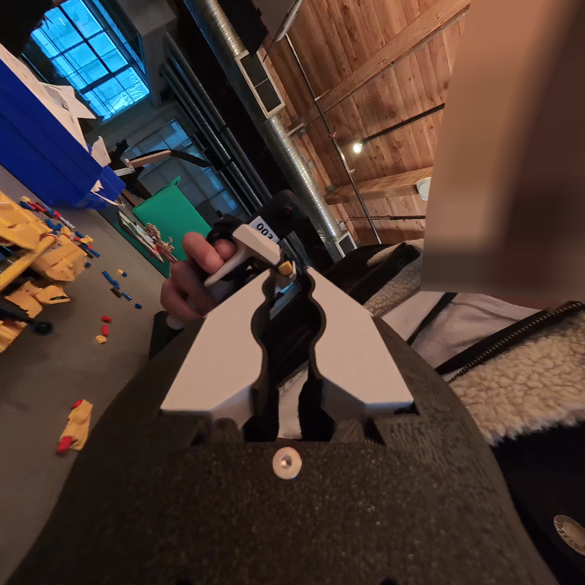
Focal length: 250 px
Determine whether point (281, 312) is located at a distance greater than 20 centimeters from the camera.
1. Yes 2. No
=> 1
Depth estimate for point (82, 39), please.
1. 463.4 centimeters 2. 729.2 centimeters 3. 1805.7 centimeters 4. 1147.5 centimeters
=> 1
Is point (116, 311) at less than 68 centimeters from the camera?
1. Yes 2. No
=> 1
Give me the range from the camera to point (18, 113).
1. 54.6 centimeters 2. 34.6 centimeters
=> 2
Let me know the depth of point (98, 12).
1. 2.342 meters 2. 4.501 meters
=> 2
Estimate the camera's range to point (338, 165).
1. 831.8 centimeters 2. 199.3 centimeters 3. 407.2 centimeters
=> 3
